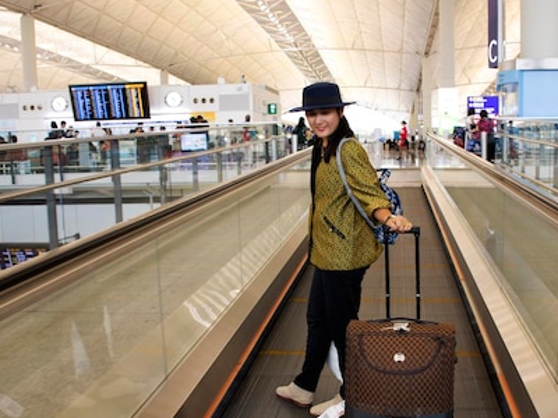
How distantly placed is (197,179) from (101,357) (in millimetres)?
8289

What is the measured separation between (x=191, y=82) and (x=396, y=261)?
209 ft

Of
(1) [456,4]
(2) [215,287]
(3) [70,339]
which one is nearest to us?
(3) [70,339]

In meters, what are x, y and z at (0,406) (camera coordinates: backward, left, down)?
(-2.37, 0.86, 0.61)

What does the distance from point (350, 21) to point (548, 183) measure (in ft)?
131

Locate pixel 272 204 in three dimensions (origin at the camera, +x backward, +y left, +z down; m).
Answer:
(-7.19, 0.06, -0.05)

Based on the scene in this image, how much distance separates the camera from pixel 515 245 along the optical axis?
16.2ft

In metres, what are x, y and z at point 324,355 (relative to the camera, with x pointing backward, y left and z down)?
(-4.00, -0.24, 0.79)

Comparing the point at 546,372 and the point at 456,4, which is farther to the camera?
the point at 456,4

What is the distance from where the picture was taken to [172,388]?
11.7ft

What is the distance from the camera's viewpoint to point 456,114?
2915 centimetres

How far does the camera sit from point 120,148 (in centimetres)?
1233

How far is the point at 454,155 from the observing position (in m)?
9.35

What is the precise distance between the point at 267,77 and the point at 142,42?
27.6m

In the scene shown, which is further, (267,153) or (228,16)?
(228,16)

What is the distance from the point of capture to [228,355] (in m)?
4.38

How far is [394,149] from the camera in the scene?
4337 cm

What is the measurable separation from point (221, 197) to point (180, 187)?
6549mm

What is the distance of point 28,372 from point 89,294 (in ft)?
1.74

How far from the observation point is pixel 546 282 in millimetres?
3857

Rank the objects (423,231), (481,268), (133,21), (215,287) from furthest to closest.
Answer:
(133,21) → (423,231) → (481,268) → (215,287)

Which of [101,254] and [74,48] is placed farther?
[74,48]

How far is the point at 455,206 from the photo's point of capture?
29.6 ft
